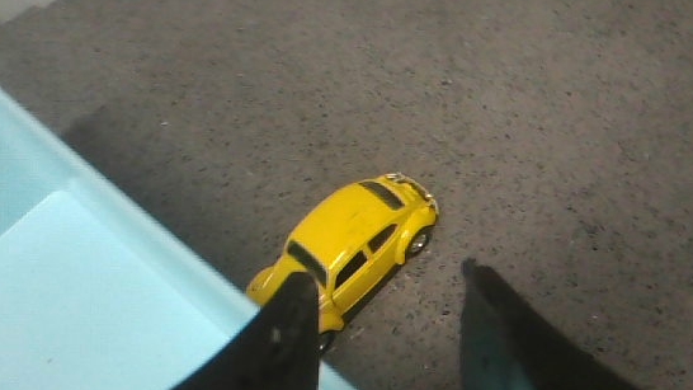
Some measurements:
How far ahead of your fingertips is the yellow beetle, counting only the way the gripper faces (inches)? 6.5
